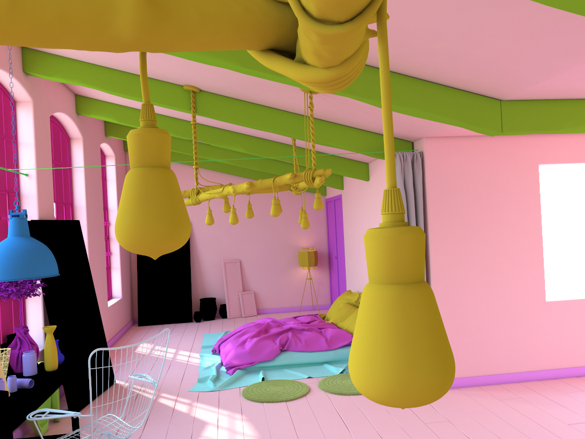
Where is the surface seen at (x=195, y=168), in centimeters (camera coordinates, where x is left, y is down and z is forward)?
(112, -65, 584)

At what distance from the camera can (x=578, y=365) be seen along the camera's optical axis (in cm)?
611

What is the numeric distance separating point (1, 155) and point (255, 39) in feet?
18.9

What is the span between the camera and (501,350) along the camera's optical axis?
19.6 ft

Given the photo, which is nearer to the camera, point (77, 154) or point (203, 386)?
point (203, 386)

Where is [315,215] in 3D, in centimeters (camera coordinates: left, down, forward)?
(-54, -22, 1183)

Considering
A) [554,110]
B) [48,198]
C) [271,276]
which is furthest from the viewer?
[271,276]

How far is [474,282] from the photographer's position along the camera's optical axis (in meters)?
5.95

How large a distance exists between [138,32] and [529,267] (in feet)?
20.5

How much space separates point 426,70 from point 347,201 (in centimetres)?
586

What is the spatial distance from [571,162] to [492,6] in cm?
402

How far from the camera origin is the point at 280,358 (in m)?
7.08

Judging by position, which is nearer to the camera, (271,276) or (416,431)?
(416,431)

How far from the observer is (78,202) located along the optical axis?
7.93m

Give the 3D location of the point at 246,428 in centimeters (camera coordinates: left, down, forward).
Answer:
(46, 201, 502)

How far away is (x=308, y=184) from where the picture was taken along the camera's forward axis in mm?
5021

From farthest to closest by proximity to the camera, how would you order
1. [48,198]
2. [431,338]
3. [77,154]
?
1. [77,154]
2. [48,198]
3. [431,338]

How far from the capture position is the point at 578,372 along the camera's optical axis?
20.0ft

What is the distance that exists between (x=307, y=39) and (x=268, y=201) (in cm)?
1113

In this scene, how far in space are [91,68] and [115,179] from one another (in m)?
4.78

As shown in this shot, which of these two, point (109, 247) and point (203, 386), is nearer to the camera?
point (203, 386)

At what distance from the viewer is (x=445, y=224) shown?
5.91 metres

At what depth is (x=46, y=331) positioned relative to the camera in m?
4.43
